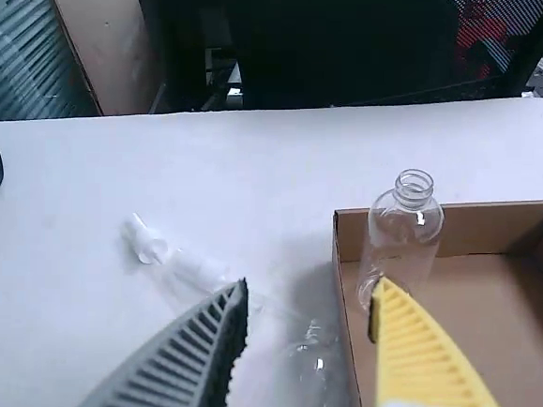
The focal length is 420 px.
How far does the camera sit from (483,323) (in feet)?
0.910

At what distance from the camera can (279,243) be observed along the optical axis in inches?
13.41

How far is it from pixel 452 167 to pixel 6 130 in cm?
50.6

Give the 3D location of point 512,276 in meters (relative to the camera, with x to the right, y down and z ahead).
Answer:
(0.171, 0.052, 0.298)

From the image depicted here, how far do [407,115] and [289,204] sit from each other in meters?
0.175

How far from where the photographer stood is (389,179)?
1.247 ft

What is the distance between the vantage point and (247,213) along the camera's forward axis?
14.63 inches

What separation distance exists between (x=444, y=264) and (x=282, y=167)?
17.4cm

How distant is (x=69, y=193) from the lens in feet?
1.369

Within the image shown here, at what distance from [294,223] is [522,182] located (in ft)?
0.647

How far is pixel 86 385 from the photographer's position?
0.276 meters

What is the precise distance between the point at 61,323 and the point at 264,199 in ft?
0.608

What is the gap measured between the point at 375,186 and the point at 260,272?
0.438ft

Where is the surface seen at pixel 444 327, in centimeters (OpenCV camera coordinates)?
(11.4, 8.2, 27.9)

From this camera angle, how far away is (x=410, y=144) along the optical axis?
411mm

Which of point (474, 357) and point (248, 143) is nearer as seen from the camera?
point (474, 357)

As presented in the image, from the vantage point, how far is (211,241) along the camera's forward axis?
1.151ft

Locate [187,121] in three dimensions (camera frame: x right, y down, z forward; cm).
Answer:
(-9.7, -9.4, 48.8)

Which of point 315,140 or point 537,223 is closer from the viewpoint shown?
point 537,223

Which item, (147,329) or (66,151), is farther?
(66,151)

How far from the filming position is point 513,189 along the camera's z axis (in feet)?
1.151
